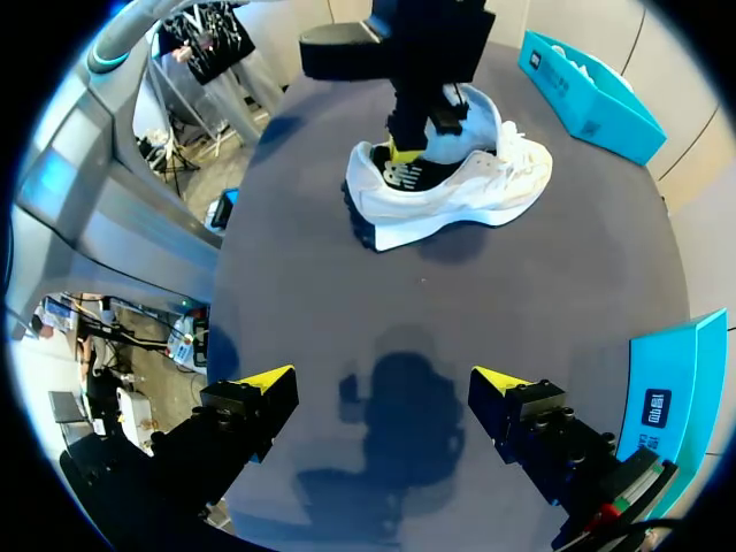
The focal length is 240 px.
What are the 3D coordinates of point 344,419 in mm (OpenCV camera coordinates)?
(-46, 157, 245)

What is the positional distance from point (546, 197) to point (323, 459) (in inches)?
18.67

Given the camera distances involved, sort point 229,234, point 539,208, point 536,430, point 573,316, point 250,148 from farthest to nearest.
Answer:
point 250,148 → point 229,234 → point 539,208 → point 573,316 → point 536,430

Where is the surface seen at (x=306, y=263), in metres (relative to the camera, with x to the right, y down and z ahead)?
(-0.099, -0.024, 0.298)

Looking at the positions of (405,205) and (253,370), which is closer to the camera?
(405,205)

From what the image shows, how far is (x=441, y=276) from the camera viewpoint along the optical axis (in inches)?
10.88

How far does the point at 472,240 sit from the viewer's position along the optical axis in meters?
0.28

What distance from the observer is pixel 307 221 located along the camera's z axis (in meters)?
0.32

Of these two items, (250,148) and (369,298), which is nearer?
(369,298)

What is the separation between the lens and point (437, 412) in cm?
23.7

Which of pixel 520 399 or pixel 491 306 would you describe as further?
pixel 491 306

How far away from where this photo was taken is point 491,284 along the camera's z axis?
267mm

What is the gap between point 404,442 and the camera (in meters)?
0.23

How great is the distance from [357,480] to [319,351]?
6.79 inches

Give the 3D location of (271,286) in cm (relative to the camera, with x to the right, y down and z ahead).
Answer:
(-14.8, 0.5, 29.6)

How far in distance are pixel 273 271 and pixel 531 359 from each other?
347mm

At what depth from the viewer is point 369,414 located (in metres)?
0.24

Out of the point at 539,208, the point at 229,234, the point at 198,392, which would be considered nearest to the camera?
the point at 539,208

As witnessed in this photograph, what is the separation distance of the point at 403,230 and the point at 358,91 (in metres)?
0.37

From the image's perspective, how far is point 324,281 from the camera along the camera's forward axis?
29.0 centimetres

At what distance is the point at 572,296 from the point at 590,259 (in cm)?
7.5

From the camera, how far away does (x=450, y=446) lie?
0.735 ft

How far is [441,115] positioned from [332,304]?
0.23 metres
